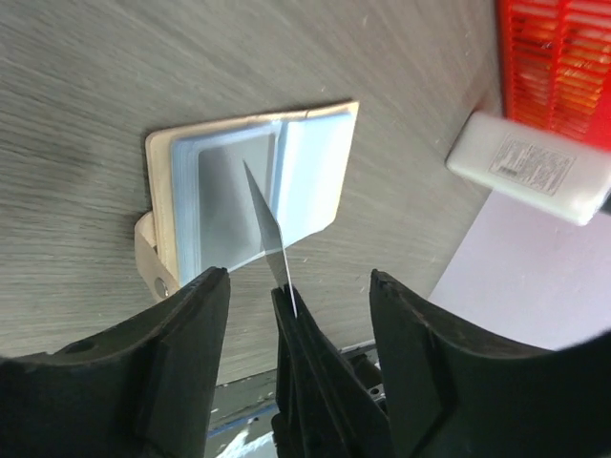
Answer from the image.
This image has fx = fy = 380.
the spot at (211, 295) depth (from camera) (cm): 12
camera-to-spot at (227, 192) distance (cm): 21
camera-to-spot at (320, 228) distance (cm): 31
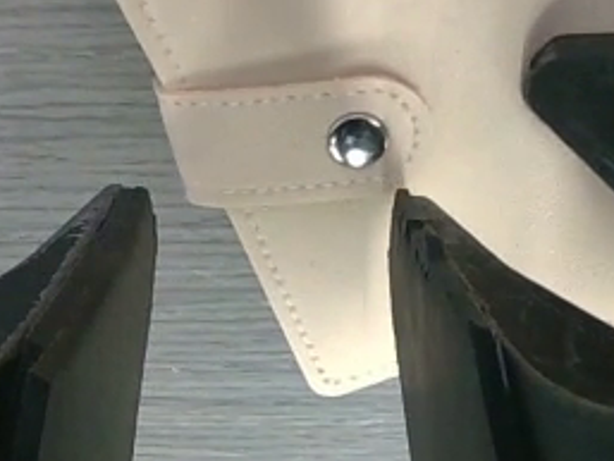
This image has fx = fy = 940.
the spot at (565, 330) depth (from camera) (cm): 9
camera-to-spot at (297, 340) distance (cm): 18
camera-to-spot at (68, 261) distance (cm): 11
